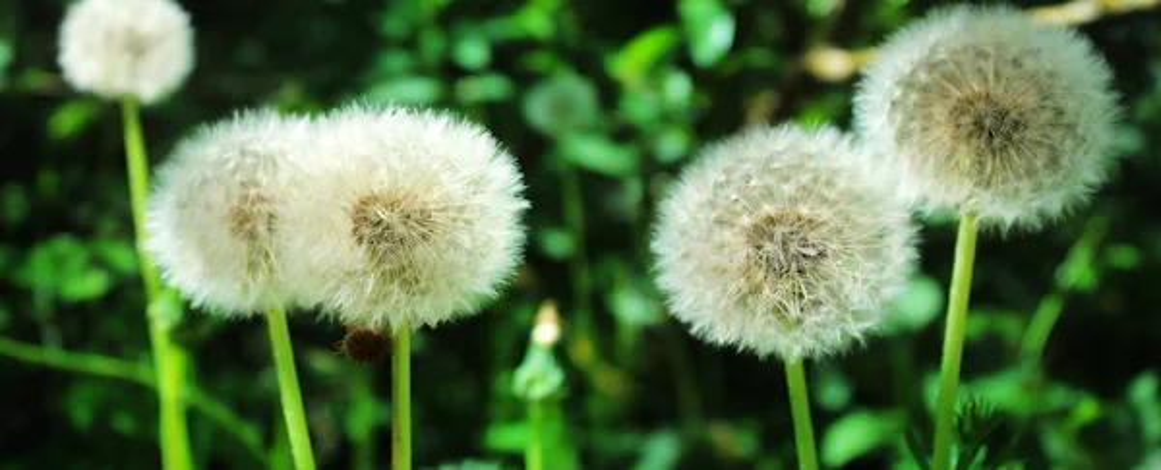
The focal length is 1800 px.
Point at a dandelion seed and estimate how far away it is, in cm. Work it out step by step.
Position in the image: (782, 244)
Edges: (653, 246), (912, 242)
Size in pixels = √((912 - 653)² + (246 - 242)²) = 259 px
Actual size ≈ 4.5 cm
Depth = focal length × actual size / size in pixels = 1800 × 4.5 / 259 = 31.3 cm
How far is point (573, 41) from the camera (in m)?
0.455
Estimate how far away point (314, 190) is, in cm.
29.5
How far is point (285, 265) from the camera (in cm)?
30.0
